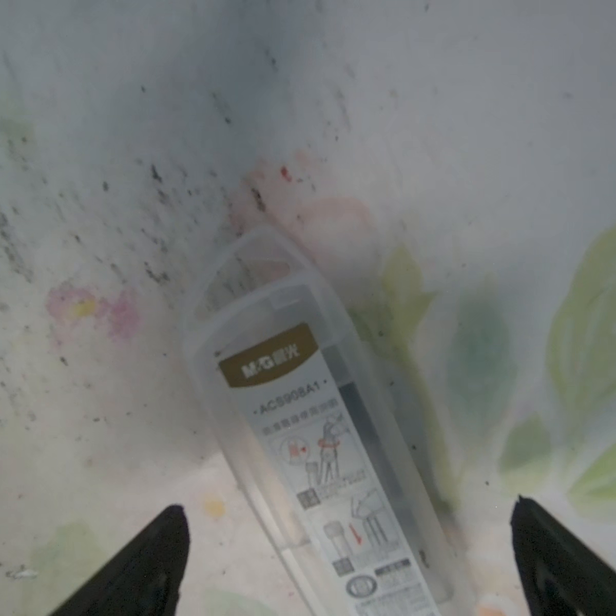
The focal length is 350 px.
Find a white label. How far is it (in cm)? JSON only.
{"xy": [293, 409], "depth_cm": 8.5}
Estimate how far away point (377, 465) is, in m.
0.089
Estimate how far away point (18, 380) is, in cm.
10.9
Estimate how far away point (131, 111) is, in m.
0.089
